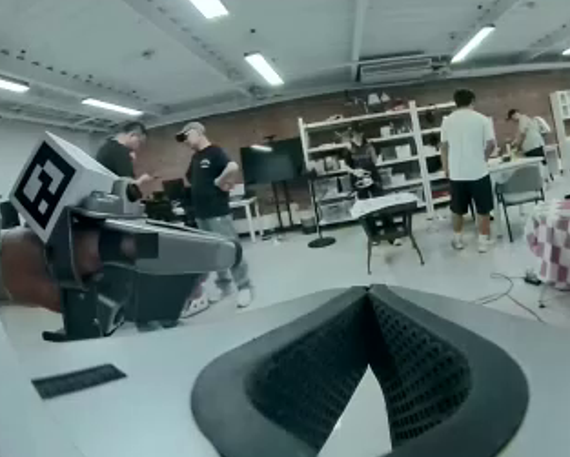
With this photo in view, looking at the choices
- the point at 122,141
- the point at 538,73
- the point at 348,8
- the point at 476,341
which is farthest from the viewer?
the point at 538,73

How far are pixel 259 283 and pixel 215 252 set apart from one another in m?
2.861

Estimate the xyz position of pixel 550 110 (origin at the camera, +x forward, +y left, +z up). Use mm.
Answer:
(2826, -4312, 1747)

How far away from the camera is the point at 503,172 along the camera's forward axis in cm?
201.0

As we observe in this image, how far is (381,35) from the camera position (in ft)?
8.889

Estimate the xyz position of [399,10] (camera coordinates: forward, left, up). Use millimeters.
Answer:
(2126, -1092, 2301)

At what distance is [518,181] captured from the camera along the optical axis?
74.63 inches

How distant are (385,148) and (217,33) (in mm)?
2775

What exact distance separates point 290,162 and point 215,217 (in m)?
2.174

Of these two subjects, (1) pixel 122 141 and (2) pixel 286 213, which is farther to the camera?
(2) pixel 286 213

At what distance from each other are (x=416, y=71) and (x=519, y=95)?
1.913m

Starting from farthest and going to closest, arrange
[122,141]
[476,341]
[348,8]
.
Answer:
[348,8]
[122,141]
[476,341]

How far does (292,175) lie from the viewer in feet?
14.416

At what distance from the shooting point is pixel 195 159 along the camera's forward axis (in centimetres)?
238.3

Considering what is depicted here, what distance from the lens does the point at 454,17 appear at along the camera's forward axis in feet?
6.992

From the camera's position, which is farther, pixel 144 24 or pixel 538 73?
pixel 538 73

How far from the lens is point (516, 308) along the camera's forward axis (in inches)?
52.31

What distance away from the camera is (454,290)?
5.890 ft

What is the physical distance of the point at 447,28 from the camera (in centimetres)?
240.0

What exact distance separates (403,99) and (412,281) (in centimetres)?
298.3

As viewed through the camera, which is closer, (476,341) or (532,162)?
(476,341)

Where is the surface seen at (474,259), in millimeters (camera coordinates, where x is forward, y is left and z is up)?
(2078, -1603, -361)

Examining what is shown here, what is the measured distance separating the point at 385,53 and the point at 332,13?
1394 mm
